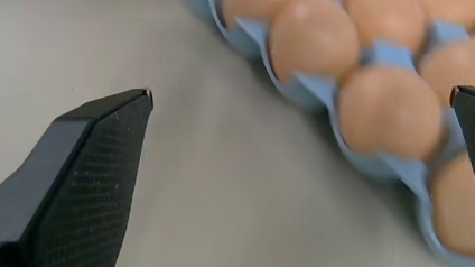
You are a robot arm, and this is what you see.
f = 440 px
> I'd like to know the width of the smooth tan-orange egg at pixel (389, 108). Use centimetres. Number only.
4.2
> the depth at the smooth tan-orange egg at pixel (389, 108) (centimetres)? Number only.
16.9
